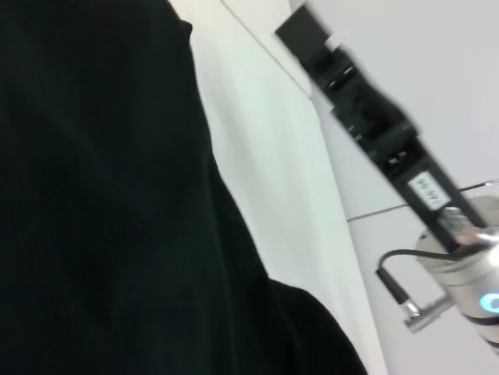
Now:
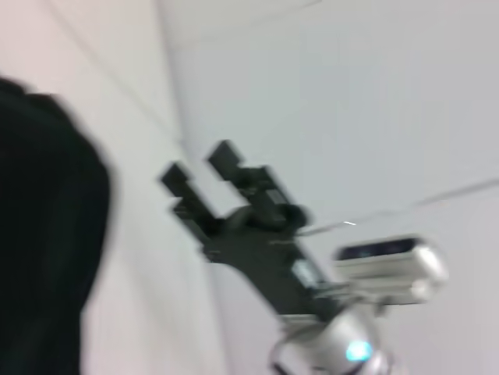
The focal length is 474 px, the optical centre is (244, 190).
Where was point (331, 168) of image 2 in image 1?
[483, 115]
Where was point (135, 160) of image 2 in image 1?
[273, 116]
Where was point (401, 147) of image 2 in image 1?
out of view
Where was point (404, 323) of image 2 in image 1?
out of view
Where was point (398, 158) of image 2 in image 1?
out of view
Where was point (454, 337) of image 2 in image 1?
out of view
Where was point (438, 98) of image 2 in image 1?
out of view
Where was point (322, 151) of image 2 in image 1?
[472, 97]
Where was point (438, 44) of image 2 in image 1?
out of view
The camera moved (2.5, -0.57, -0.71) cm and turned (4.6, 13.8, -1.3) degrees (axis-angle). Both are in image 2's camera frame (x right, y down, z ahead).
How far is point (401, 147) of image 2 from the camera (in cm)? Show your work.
Match in image 1: out of view, so can't triangulate
Depth by eye ≈ 64.5 cm
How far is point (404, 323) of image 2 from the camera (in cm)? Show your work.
Match in image 1: out of view, so can't triangulate
Depth by eye ≈ 61.5 cm
